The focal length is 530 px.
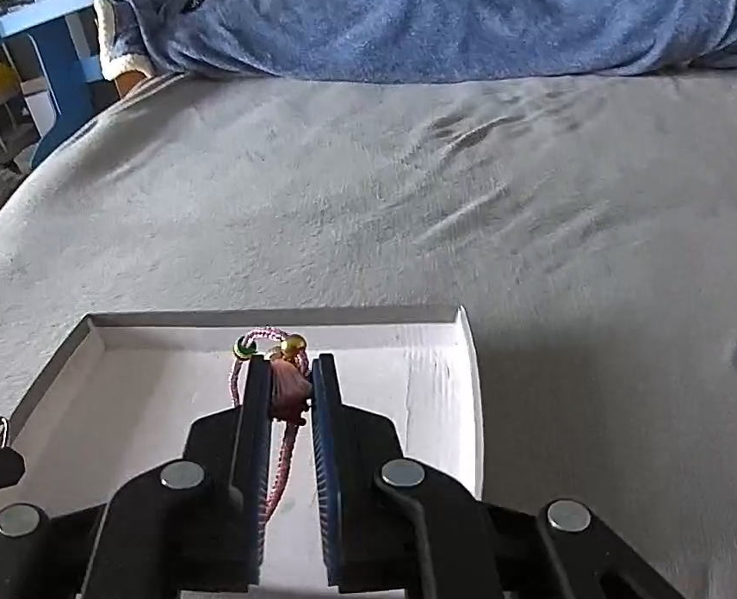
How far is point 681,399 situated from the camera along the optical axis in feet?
0.96

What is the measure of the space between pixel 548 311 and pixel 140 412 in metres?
0.30

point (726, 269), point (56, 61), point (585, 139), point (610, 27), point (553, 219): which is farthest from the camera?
point (56, 61)

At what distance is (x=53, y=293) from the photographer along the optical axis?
18.31 inches

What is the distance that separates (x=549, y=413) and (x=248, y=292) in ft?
0.86

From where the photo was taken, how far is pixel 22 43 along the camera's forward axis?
1622 millimetres

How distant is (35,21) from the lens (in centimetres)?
122.1

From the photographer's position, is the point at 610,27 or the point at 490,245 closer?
the point at 490,245

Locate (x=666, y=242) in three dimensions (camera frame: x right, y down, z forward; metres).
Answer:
(0.264, -0.042, 0.411)

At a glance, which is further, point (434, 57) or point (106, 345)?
point (434, 57)

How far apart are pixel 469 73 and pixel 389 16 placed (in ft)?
0.57

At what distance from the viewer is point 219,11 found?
897mm

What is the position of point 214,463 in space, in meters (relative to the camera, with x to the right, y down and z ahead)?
(-0.026, 0.029, 0.086)

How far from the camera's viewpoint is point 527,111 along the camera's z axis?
0.66m

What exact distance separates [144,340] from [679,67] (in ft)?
3.00

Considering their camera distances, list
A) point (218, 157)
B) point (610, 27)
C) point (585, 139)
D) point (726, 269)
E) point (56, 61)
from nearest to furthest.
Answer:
1. point (726, 269)
2. point (585, 139)
3. point (218, 157)
4. point (610, 27)
5. point (56, 61)

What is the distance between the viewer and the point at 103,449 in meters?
0.32

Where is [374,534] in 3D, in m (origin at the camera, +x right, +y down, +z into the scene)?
(0.002, 0.036, 0.075)

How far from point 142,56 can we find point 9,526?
105.8 cm

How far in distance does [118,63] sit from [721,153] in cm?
104.7

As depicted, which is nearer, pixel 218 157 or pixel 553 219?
pixel 553 219

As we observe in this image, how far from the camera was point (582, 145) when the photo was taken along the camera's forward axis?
0.56 metres

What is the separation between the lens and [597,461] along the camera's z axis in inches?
10.77
